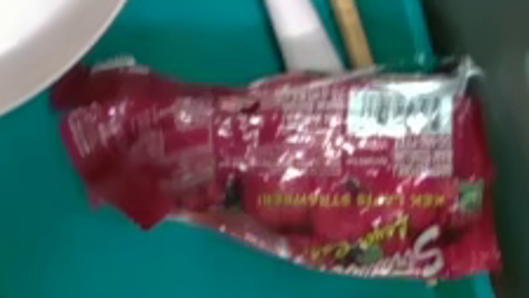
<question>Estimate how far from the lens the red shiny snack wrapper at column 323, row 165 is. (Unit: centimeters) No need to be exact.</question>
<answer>23</answer>
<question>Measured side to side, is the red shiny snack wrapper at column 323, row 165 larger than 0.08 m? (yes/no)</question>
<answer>no</answer>
